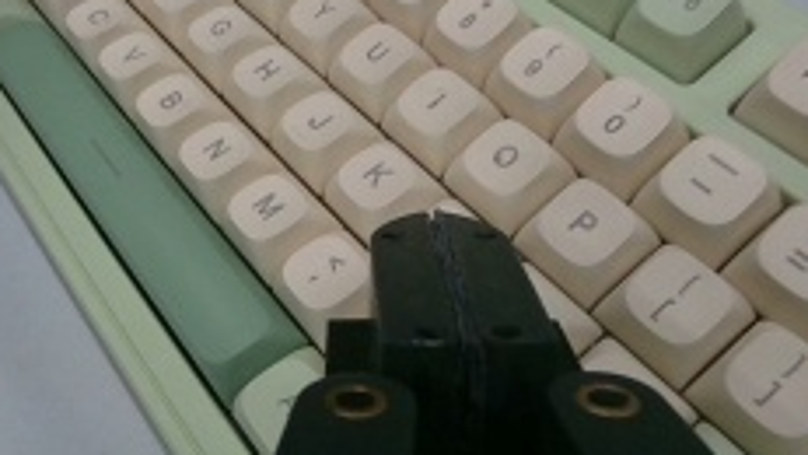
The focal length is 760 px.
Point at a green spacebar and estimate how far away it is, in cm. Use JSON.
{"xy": [236, 330], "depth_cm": 13.1}
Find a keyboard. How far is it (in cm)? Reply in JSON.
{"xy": [320, 29], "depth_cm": 16.4}
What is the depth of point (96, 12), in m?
0.183
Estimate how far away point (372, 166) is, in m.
0.143
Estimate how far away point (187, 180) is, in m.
0.154
